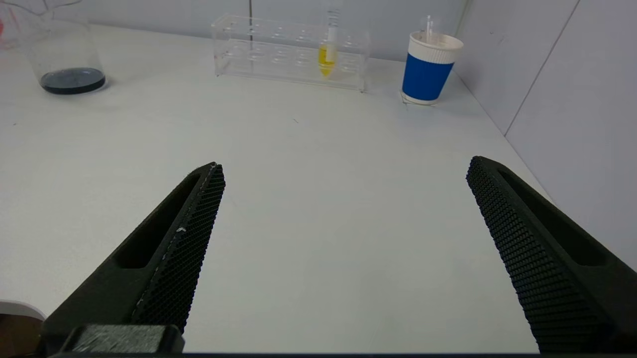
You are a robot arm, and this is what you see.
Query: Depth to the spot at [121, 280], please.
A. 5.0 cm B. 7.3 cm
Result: B
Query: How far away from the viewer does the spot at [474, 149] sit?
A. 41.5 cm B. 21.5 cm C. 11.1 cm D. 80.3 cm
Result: A
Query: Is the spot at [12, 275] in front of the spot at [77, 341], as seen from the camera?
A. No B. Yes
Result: A
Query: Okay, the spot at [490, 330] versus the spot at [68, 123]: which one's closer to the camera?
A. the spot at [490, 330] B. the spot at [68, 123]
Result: A
